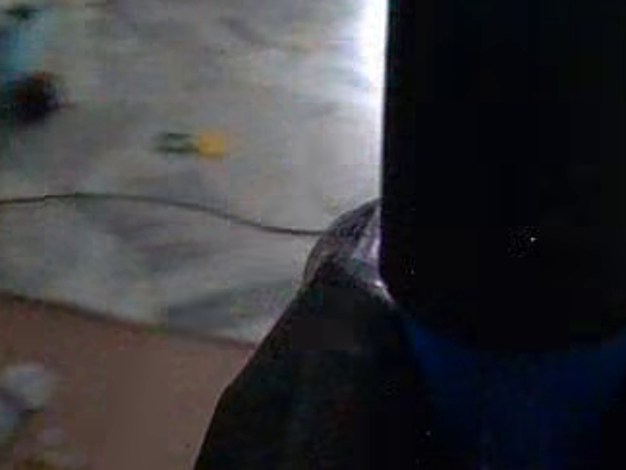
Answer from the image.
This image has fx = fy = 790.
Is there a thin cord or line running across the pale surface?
Yes, a thin dark line runs across the pale surface on the left.
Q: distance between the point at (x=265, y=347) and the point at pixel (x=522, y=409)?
2 centimeters
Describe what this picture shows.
A large dark shape fills the right side of a blurry, dim view, with a pale surface on the left that has a thin dark line across it and a few small blurred spots of colour, and a brownish area at the lower left.
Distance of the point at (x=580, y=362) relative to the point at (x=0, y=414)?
104 centimeters
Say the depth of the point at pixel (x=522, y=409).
6 centimeters
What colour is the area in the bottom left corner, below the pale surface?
It is a dull pinkish brown.
